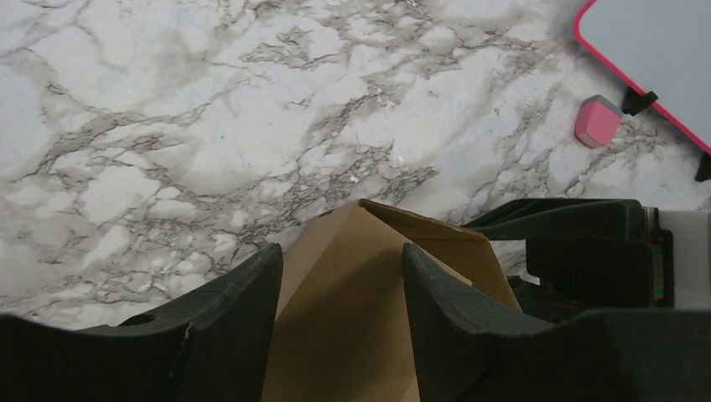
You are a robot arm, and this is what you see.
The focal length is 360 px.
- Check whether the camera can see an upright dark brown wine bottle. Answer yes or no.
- No.
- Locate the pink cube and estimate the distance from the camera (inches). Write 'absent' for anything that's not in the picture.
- column 597, row 121, 16.5 in
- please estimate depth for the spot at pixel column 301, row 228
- ~13.1 in.
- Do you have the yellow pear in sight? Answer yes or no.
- No.
